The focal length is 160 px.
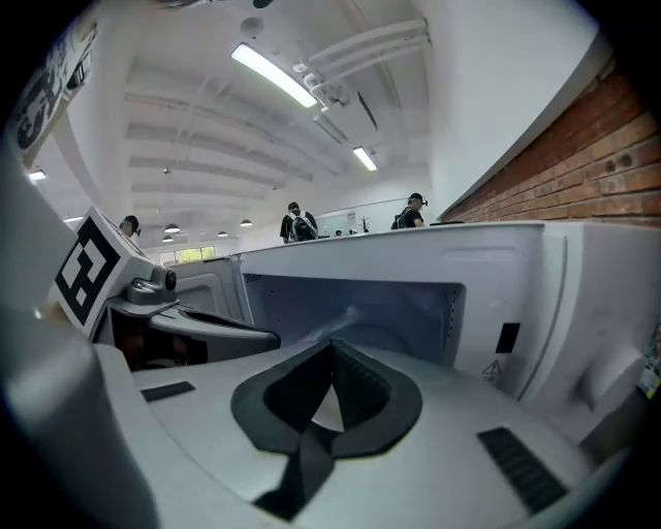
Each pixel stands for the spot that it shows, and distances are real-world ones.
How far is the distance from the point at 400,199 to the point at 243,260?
5099 mm

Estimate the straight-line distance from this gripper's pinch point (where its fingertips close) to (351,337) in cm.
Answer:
24.0

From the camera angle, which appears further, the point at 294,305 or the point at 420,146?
the point at 420,146

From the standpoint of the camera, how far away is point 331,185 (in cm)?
532.3

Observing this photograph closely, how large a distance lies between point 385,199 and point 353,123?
9.478ft

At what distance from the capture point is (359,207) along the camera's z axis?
16.626ft

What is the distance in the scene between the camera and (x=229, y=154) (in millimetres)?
2901

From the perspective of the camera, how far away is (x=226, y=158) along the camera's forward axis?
3195 mm

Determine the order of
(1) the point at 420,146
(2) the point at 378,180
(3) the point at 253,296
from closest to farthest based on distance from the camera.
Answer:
(3) the point at 253,296
(1) the point at 420,146
(2) the point at 378,180

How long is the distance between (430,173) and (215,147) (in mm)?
5421

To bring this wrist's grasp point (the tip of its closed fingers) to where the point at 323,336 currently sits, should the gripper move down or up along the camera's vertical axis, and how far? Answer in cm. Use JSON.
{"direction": "down", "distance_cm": 11.2}

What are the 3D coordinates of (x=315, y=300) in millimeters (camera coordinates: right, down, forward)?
(-43, 90, 382)

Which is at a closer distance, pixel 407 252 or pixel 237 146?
pixel 407 252

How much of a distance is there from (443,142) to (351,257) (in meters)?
2.721

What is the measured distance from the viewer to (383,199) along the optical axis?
4.616 meters

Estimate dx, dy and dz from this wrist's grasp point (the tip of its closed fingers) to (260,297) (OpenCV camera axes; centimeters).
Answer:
(-12.4, 0.7, 16.0)

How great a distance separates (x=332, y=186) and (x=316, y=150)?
1790 mm

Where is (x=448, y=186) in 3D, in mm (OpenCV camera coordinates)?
(1777, -1193, 1901)

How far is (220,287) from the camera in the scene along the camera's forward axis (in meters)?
0.216

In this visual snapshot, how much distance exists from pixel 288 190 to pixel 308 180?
839 mm

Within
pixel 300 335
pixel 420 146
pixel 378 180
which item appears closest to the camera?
pixel 300 335

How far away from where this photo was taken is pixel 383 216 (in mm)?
4729

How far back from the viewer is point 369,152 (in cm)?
312.6

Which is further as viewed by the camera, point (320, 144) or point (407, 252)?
point (320, 144)

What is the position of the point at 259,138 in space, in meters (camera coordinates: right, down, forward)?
(-1.691, -2.919, 2.833)

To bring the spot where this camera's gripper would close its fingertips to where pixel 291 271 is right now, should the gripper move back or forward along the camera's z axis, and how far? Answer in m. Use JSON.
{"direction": "forward", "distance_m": 0.052}

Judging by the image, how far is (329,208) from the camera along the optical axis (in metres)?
5.454
